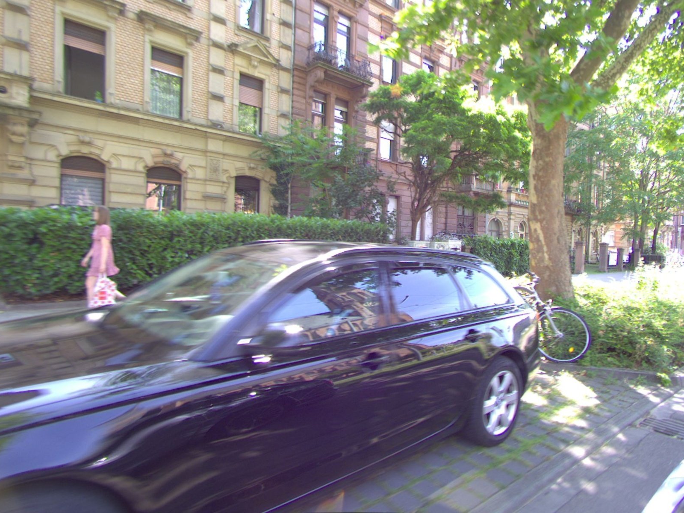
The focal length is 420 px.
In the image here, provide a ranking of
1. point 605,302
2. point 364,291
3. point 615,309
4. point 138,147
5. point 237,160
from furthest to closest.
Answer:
point 237,160 > point 138,147 > point 605,302 > point 615,309 > point 364,291

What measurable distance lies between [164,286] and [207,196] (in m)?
13.1

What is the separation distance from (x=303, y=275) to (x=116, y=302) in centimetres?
139

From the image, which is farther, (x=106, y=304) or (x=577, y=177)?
(x=577, y=177)

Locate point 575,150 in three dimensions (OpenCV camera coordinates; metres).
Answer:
(19.30, -8.43, 34.36)

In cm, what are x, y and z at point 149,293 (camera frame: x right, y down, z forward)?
(-119, 22, 266)

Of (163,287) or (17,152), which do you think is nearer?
(163,287)

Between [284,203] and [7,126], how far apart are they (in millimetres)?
8793

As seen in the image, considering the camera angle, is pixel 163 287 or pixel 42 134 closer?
pixel 163 287

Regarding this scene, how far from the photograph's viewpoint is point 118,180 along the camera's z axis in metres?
13.6

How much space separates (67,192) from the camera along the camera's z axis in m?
13.1

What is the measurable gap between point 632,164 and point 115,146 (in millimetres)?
32400

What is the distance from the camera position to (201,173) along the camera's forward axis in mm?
15225

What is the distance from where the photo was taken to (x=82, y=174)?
43.4 feet

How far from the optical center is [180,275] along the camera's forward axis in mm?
2869

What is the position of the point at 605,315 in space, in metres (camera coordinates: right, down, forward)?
(3.77, 0.81, 5.96)

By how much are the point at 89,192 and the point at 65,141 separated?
5.16ft

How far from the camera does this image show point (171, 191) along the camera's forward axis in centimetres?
1869

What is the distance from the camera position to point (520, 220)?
29.5m

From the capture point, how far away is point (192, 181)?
49.4 ft

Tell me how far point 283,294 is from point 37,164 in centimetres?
1209

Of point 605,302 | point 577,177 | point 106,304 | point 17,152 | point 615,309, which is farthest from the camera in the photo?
point 577,177

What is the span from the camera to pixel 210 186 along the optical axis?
50.4ft
